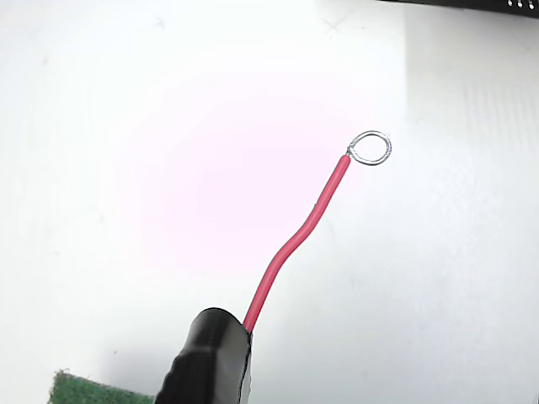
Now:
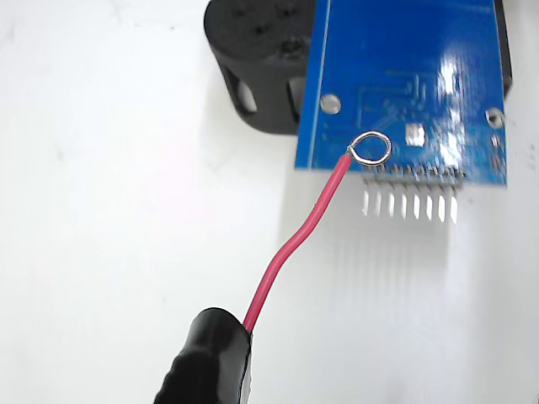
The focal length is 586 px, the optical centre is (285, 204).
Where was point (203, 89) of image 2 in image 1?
out of view
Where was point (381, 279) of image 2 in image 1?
[510, 115]
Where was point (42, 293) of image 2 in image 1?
[140, 140]
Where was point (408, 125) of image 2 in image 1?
out of view
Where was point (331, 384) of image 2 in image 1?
[479, 208]
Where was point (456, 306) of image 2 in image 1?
out of view
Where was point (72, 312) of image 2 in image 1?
[177, 154]
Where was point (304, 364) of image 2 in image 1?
[449, 189]
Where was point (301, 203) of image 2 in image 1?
[425, 52]
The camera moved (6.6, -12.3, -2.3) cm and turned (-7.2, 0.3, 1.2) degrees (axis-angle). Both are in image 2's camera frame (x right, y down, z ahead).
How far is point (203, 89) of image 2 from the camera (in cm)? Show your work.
Match in image 1: out of view, so can't triangulate
Estimated depth: about 34.8 cm
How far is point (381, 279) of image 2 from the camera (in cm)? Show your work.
Match in image 1: (510, 115)
Lens distortion: too large to triangulate
Estimated depth: about 29.5 cm
